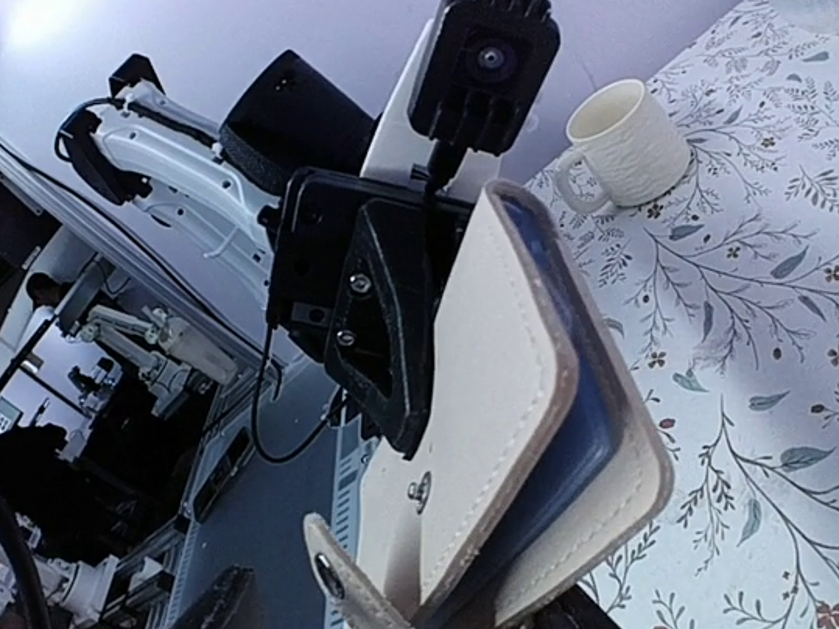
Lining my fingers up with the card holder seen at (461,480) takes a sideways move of 1.1 cm to the right.
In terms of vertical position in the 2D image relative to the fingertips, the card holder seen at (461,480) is further up.
